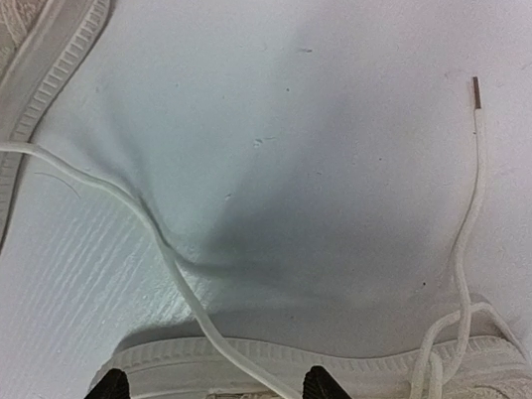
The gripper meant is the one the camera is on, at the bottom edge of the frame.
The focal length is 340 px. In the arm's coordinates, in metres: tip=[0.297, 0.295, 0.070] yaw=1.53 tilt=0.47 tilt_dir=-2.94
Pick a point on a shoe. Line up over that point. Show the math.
Shoe: at (11, 34)
Spot straight below the gripper: (239, 312)
Gap right in the picture ≈ -0.095 m
Gap up in the picture ≈ 0.130 m
Picture right, in the arm's axes = (cos(yaw), sin(yaw)) = (cos(1.53), sin(1.53)) = (0.041, 0.999)
Picture up, in the arm's axes = (-sin(yaw), cos(yaw)) = (-0.999, 0.041)
Move = gap right · picture right + gap up · picture up = -0.095 · (0.041, 0.999) + 0.130 · (-0.999, 0.041) = (-0.134, -0.090) m
Target = tip + move = (0.297, 0.295) + (-0.134, -0.090) = (0.163, 0.205) m
Distance to move = √((-0.134)² + (-0.090)²) = 0.161 m
Lined up before the move (within 0.02 m)? 0.161 ≥ 0.02, so no
